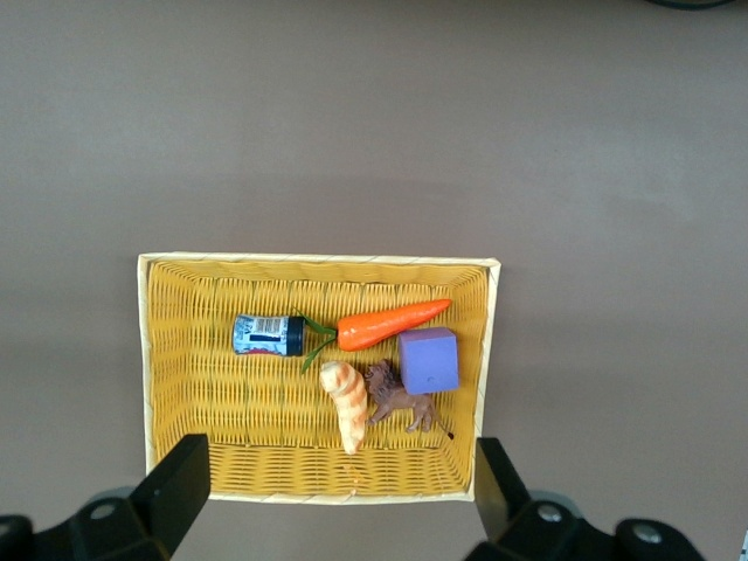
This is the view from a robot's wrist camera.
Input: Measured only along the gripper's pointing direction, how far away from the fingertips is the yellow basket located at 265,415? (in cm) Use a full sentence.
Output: Only counting the approach direction, the yellow basket located at 265,415 is forward of the fingertip plane by 39.2 cm.
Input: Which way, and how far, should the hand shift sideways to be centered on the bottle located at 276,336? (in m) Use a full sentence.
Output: I need to move sideways to line up with the bottle located at 276,336, and the move is 0.099 m to the left.
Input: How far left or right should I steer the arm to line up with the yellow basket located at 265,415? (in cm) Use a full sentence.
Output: Measured sideways from the fingers, the position of the yellow basket located at 265,415 is 12.5 cm to the left.
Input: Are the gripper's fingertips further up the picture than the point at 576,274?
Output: No.
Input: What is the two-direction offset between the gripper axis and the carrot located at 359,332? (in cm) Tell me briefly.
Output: It's 0.6 cm to the left and 4.0 cm down.
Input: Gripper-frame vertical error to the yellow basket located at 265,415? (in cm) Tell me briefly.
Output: It's 15.4 cm down.
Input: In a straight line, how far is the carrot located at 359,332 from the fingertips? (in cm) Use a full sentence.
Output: The carrot located at 359,332 is located 36.1 cm from the end effector's fingertips.
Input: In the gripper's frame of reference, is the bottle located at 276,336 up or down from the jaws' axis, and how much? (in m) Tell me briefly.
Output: It's 0.040 m down in the gripper's frame.
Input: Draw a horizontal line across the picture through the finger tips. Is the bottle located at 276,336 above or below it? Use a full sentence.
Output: In the picture, the bottle located at 276,336 is above the finger tips.
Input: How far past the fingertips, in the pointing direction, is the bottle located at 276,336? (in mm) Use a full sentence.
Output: Depth-wise, along the approach, the bottle located at 276,336 lies in front of the fingers by 342 mm.
